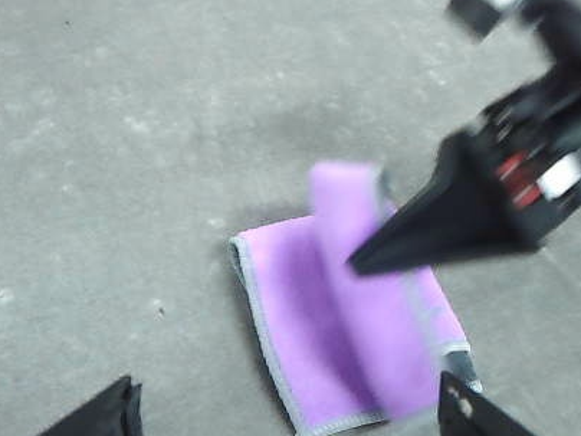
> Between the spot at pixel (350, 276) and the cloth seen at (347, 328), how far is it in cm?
3.6 centimetres
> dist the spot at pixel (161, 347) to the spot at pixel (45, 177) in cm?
13.2 centimetres
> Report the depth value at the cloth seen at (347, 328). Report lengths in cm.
34.4 centimetres
